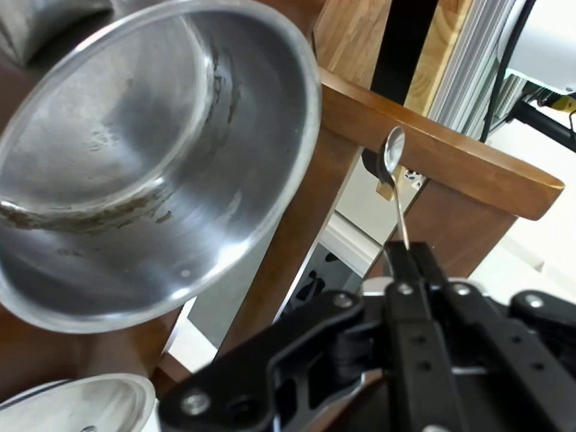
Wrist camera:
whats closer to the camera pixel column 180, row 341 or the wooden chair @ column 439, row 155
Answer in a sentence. I'd say the wooden chair @ column 439, row 155.
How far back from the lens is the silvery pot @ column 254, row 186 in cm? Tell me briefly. Roughly 26 cm from the viewpoint.
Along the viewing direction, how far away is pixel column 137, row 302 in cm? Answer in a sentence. The depth is 22 cm.
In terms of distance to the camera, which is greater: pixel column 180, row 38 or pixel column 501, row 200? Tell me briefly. Farther: pixel column 501, row 200
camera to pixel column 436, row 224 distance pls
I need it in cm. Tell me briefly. 35 cm or so.
